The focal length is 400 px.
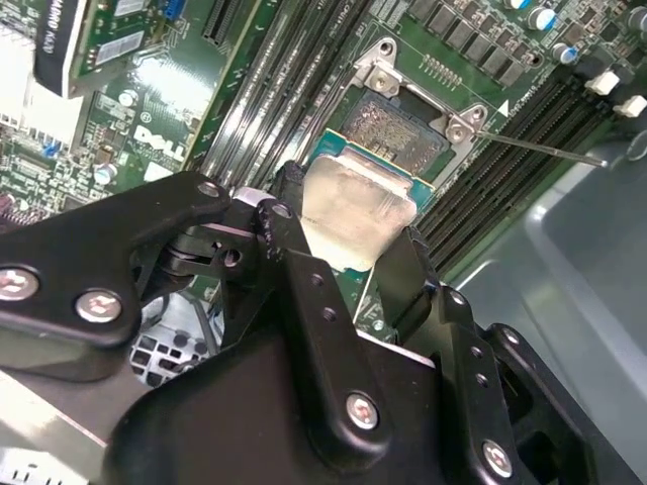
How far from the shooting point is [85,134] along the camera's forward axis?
0.663 feet

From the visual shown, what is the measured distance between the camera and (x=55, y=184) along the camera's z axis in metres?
0.219

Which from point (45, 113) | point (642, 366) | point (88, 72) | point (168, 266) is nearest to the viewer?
point (168, 266)

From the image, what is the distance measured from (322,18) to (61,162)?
0.154 m

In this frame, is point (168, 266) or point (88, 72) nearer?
point (168, 266)

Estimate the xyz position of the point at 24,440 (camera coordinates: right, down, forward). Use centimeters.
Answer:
(-4.3, 2.9, 5.7)

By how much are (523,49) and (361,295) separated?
163 mm

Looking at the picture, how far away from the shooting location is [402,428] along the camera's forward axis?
2.81 inches

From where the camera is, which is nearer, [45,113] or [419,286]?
[419,286]

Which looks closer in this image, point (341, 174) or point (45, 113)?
point (341, 174)

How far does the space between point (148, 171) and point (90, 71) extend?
0.093 m

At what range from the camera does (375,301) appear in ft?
0.881

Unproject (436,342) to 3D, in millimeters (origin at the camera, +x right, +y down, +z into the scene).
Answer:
(29, 26, 101)

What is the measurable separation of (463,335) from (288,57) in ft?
0.466

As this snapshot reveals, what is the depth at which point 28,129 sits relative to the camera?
0.199 m

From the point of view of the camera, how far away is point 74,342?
0.180ft

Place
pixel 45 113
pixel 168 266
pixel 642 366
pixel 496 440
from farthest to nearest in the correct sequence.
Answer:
pixel 45 113
pixel 642 366
pixel 168 266
pixel 496 440

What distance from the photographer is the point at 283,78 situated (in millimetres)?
185

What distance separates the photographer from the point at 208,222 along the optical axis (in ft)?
0.334

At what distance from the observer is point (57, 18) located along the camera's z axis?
0.365 feet

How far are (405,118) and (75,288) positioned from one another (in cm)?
16.6

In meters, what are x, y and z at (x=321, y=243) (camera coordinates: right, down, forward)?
(0.000, 0.001, 0.153)

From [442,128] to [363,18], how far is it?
2.49 inches
